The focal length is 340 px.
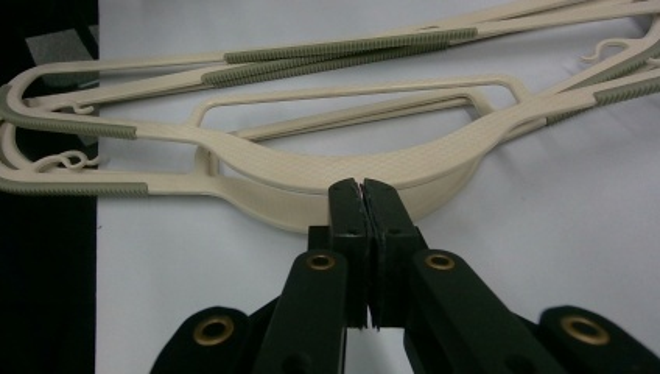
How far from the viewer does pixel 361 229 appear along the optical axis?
0.255 feet

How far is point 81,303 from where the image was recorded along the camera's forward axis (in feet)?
0.485

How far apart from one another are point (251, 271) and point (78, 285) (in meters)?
0.080

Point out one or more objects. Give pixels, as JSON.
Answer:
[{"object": "hangers", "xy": [312, 167]}]

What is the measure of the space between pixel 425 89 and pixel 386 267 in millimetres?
142

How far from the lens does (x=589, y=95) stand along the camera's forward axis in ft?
0.426

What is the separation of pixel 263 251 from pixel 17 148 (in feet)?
0.532

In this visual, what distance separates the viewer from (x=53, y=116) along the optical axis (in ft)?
0.614

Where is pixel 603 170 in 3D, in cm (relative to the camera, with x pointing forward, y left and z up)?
(15.7, -12.8, 0.7)

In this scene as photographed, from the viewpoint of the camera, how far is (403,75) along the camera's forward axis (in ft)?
0.665

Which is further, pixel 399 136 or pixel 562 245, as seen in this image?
pixel 399 136

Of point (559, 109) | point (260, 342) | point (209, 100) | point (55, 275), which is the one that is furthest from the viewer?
point (209, 100)

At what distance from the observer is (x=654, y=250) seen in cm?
13.6

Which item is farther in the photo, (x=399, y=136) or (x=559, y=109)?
(x=399, y=136)

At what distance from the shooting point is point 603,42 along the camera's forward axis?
0.200 meters

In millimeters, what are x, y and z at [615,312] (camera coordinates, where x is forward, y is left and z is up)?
(126, -107, -47)

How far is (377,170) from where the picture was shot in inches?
4.14

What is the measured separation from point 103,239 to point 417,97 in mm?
178
